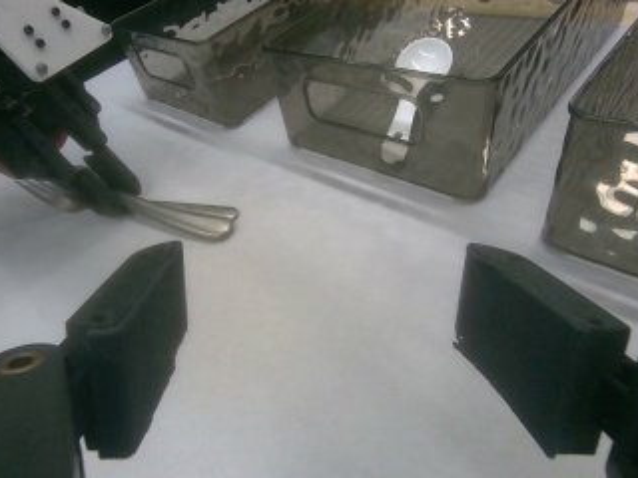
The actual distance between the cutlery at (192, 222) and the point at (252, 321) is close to 97 mm.
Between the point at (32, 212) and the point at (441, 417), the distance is 332 mm.
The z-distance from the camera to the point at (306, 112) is 294 mm.
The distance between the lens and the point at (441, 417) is 179 mm.
